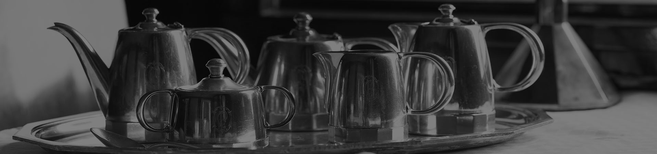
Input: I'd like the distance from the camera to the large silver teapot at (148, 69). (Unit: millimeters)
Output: 1204 millimeters.
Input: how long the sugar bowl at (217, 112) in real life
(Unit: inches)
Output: 6.3 inches.
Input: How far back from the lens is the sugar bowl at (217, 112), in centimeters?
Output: 109.8 centimeters.
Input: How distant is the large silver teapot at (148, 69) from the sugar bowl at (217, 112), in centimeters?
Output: 14.4 centimeters.
